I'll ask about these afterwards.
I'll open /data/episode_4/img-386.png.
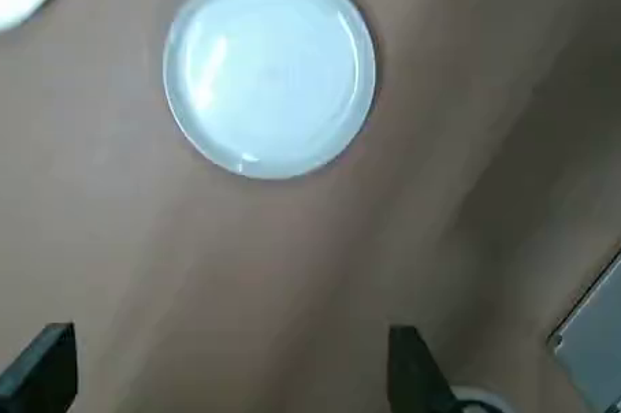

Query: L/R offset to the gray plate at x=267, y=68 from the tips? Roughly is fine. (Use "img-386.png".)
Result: 6 millimetres right
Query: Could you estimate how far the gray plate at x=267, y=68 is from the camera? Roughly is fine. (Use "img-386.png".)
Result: Around 472 millimetres
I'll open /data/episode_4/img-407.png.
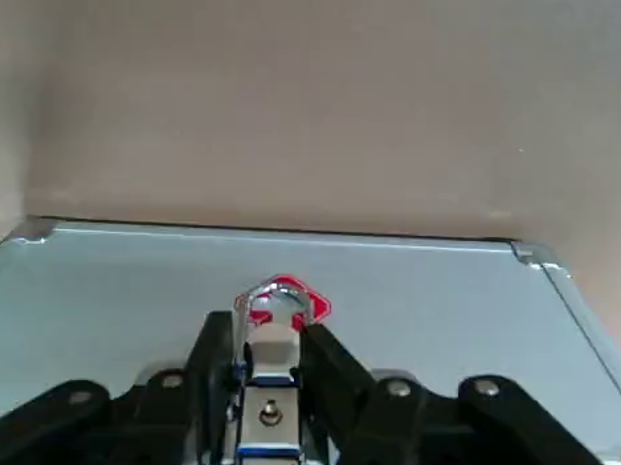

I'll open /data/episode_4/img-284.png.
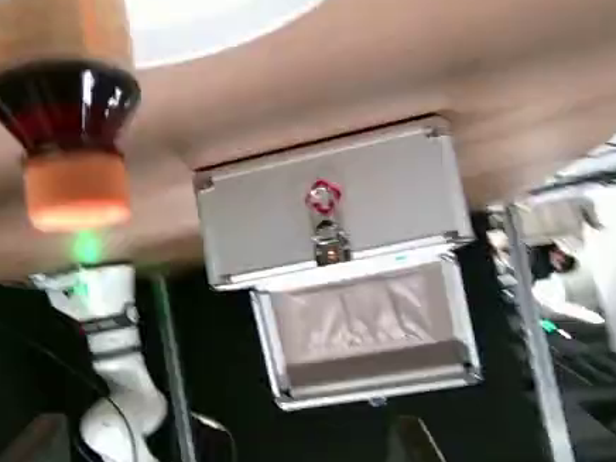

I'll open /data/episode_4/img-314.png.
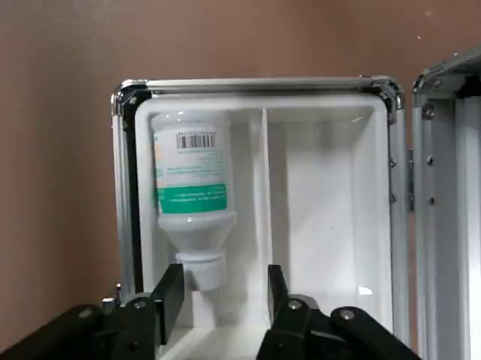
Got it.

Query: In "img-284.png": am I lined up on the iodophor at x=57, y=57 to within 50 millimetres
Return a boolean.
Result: False
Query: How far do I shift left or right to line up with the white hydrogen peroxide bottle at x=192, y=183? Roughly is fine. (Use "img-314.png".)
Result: 18 millimetres left
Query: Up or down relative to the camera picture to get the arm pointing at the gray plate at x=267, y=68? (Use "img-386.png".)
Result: Up
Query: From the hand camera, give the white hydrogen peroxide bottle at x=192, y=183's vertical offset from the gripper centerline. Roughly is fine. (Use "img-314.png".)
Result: 51 millimetres up
